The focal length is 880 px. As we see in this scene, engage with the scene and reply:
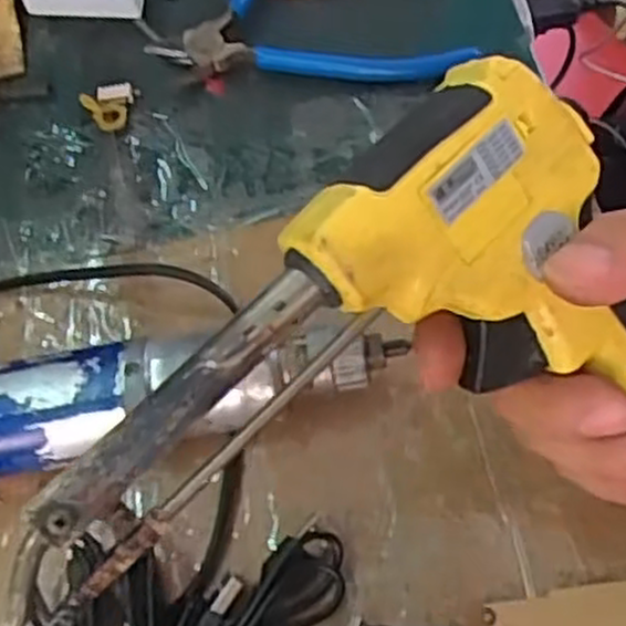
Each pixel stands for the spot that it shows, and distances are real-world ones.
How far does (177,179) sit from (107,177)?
3.2 cm

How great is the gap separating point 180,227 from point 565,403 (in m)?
0.195

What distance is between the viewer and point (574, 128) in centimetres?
24.2

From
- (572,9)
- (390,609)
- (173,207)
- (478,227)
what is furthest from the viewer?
(572,9)

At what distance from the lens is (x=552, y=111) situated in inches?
9.35

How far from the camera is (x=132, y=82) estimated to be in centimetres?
41.7

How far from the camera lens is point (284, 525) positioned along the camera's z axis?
32.2cm

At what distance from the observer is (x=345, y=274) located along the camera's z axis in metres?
0.217

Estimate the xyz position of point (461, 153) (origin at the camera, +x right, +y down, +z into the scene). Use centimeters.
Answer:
(3.9, -4.2, 22.6)

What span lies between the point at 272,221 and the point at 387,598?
0.519 ft

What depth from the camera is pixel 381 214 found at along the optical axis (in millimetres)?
218

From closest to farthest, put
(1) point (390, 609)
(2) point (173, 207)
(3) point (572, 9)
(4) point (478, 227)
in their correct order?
(4) point (478, 227), (1) point (390, 609), (2) point (173, 207), (3) point (572, 9)

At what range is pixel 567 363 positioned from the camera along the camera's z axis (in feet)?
0.824

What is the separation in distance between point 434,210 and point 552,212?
0.040 m

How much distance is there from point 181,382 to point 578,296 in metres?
0.104

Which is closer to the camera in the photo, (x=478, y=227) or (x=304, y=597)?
(x=478, y=227)

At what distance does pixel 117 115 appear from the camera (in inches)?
16.17

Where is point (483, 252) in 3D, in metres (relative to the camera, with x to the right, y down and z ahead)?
(0.046, -0.016, 0.234)

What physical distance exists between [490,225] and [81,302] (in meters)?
0.199

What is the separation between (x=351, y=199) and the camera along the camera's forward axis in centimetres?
21.8

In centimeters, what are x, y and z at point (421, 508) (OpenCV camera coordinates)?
(4.0, 7.0, 32.0)

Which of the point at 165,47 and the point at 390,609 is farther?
the point at 165,47

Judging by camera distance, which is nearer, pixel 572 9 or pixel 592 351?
pixel 592 351
